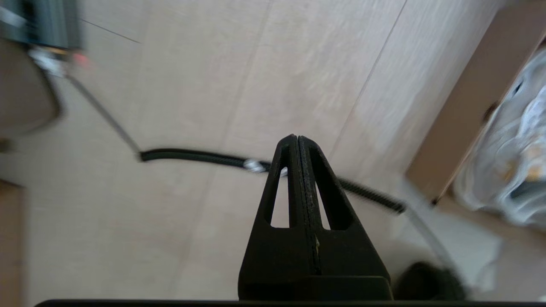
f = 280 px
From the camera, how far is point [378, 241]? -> 58.2 centimeters.
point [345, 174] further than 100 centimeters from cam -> nope
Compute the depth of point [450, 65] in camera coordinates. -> Approximately 47.0 centimeters.
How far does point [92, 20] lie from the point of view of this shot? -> The camera is 50.7 centimeters from point [92, 20].
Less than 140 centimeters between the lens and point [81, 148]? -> yep
